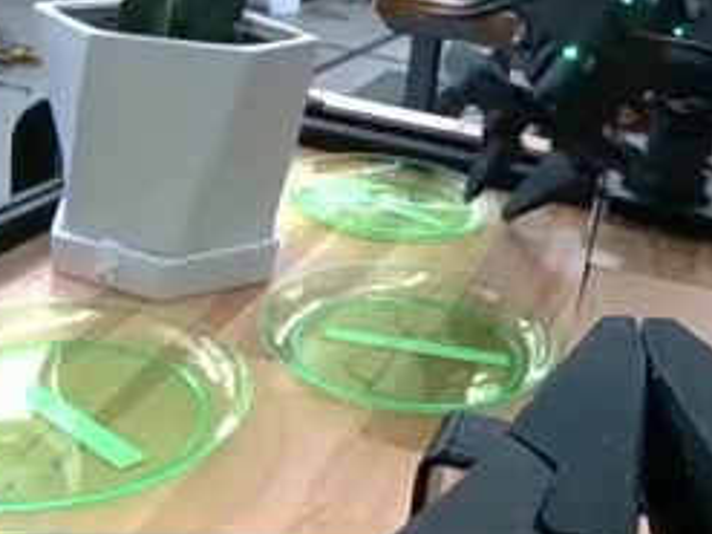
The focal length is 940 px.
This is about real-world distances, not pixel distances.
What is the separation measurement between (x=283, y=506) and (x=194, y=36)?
25.9cm

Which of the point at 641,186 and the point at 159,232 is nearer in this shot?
the point at 159,232

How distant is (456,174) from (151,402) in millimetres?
398

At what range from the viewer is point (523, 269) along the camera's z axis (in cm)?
62.5

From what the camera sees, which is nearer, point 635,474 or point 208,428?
point 635,474

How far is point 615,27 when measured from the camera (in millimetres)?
545

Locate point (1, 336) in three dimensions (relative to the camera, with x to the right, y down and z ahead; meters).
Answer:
(-0.163, 0.031, 0.492)

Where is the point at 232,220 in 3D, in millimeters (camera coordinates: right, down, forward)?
(-65, -26, 545)

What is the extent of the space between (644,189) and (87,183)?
0.415 m

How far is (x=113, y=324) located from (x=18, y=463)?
11.7cm

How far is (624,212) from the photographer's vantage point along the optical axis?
0.731 m

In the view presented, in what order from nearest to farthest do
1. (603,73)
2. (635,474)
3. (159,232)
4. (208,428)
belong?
(635,474) < (208,428) < (159,232) < (603,73)

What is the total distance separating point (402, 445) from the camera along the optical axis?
1.420 ft

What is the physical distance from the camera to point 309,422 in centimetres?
44.6

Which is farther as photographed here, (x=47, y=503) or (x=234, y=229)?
(x=234, y=229)

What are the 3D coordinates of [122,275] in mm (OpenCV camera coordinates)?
(-121, 3, 542)

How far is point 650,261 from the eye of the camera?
65.5 cm

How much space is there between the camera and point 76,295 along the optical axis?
1.770 feet

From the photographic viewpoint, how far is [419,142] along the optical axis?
0.807 metres

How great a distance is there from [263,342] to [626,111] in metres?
0.345

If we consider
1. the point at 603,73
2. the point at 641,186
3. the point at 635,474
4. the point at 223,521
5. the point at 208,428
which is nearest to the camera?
the point at 635,474

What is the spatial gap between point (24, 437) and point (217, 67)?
7.61 inches

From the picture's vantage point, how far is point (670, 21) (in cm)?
58.3
